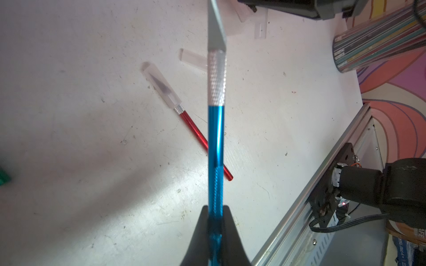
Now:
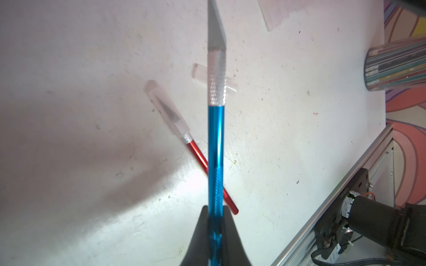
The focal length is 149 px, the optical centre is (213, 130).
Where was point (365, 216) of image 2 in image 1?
[353, 182]
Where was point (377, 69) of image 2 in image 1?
[343, 52]
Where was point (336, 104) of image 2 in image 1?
[312, 84]
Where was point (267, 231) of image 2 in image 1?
[263, 199]
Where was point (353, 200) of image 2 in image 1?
[341, 170]
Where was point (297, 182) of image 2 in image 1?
[286, 154]
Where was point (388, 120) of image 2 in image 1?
[364, 99]
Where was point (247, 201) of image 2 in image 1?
[240, 170]
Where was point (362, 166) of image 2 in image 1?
[346, 141]
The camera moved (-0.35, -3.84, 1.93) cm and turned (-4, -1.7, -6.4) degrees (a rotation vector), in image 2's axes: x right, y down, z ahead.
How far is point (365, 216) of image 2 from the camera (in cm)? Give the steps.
In image 1: (353, 182)
Lens distortion: small, but non-square pixels can throw off triangulation
Depth ≈ 25.1 cm
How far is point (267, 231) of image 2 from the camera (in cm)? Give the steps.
In image 1: (263, 199)
Lens distortion: small, but non-square pixels can throw off triangulation
Depth ≈ 19.2 cm
